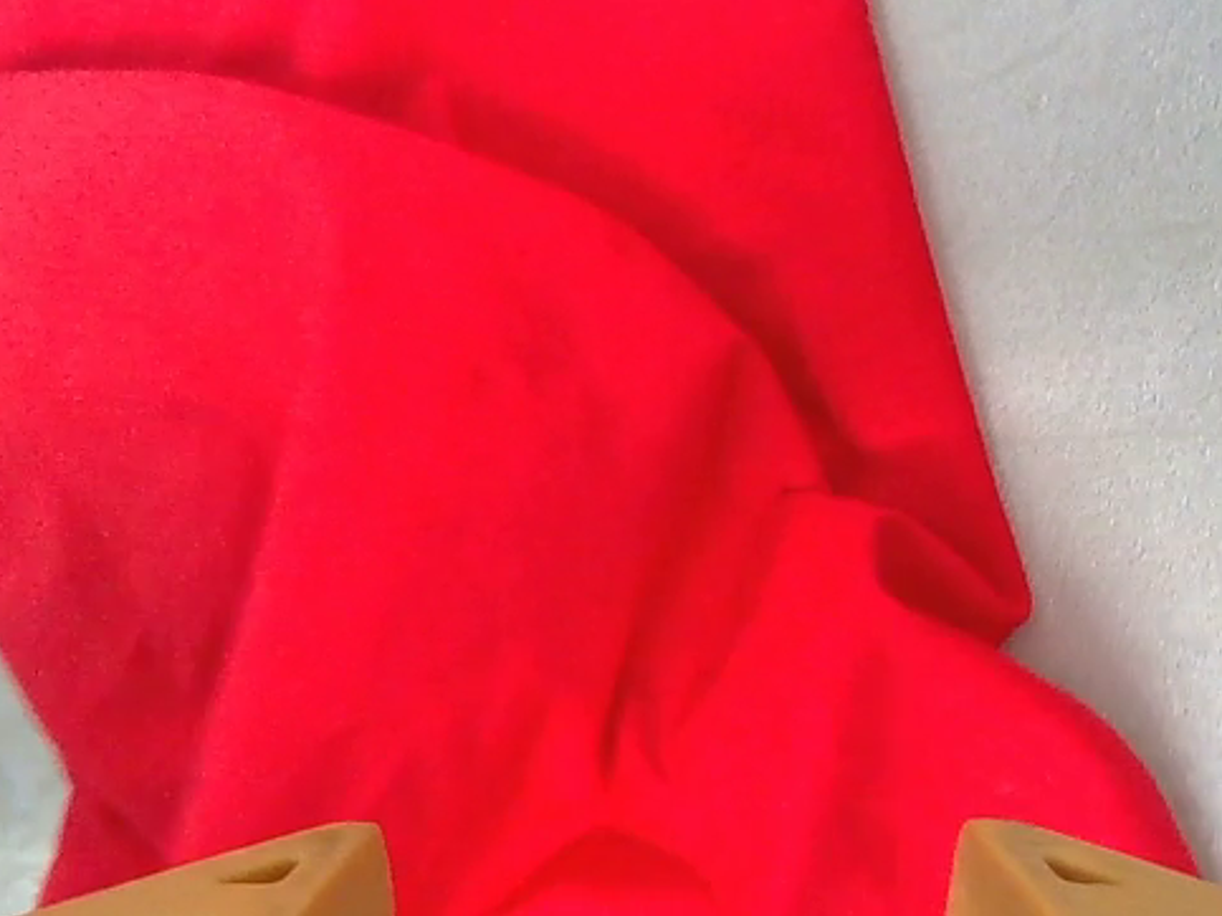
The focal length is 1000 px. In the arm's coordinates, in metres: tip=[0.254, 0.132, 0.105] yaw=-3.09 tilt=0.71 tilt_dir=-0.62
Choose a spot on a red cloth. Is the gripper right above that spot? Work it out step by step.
Red cloth: at (413, 378)
Spot straight below the gripper: (973, 690)
Gap right in the picture ≈ -0.120 m
Gap up in the picture ≈ 0.056 m
Picture right, in the arm's axes = (cos(yaw), sin(yaw)) = (cos(-3.09), sin(-3.09)) = (-0.999, -0.052)
Picture up, in the arm's axes = (-sin(yaw), cos(yaw)) = (0.052, -0.999)
Move = gap right · picture right + gap up · picture up = -0.120 · (-0.999, -0.052) + 0.056 · (0.052, -0.999) = (0.123, -0.050) m
New position = tip + move = (0.254, 0.132) + (0.123, -0.050) = (0.377, 0.082) m
Length of the move = √(0.123² + (-0.050)²) = 0.133 m
Lined up (within 0.02 m)? 0.133 ≥ 0.02, so no
